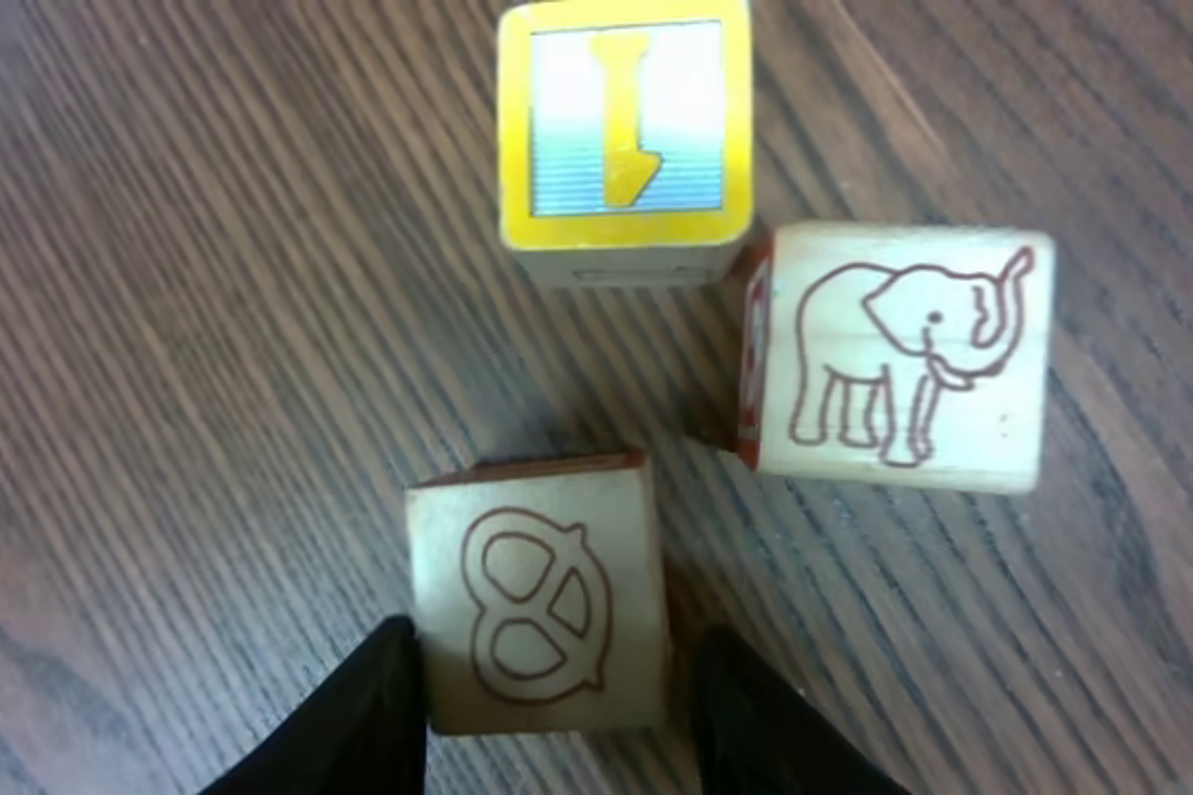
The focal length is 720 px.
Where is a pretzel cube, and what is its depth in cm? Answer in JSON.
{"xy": [535, 595], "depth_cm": 8.4}
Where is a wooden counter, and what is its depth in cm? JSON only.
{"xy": [144, 332], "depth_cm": 12.3}
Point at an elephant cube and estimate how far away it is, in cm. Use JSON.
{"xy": [898, 358], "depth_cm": 7.9}
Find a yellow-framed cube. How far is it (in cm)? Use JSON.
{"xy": [626, 138], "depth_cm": 8.4}
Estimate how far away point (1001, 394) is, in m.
0.078
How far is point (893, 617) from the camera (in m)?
0.108
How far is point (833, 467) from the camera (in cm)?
8.0
